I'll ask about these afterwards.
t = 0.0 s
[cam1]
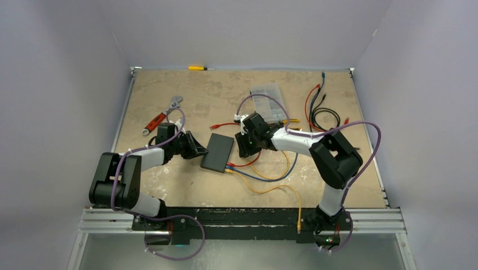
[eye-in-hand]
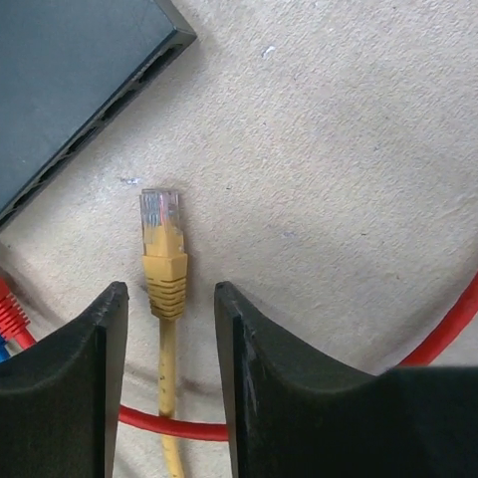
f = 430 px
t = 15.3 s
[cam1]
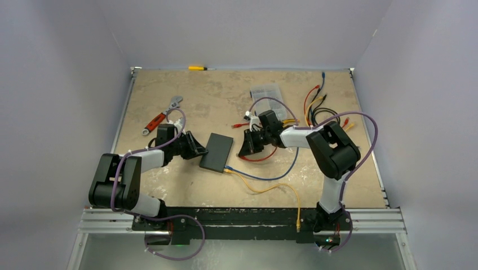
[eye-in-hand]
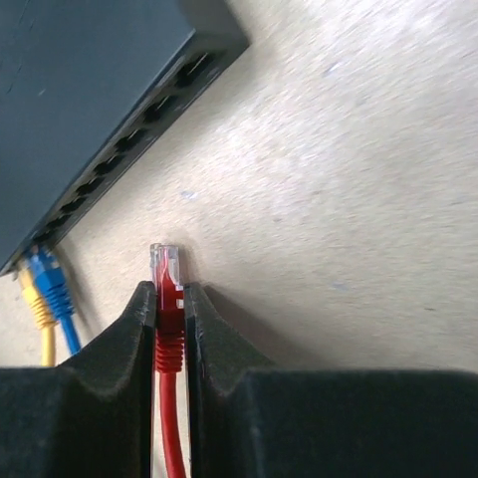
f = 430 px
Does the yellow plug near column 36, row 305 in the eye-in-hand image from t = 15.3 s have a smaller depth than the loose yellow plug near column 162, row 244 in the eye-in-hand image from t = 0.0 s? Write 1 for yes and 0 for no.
0
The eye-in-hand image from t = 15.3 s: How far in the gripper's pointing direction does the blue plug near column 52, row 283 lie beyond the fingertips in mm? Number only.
37
